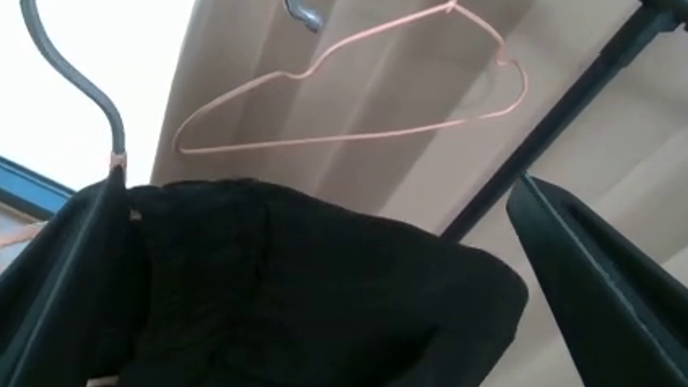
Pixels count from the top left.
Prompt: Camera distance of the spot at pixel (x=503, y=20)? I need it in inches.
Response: Depth: 25.8 in.

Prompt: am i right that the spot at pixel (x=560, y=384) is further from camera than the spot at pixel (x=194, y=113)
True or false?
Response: true

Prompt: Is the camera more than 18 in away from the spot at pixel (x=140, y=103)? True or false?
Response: true

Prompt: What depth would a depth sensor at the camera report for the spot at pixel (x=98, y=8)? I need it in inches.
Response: It's 39.5 in away.

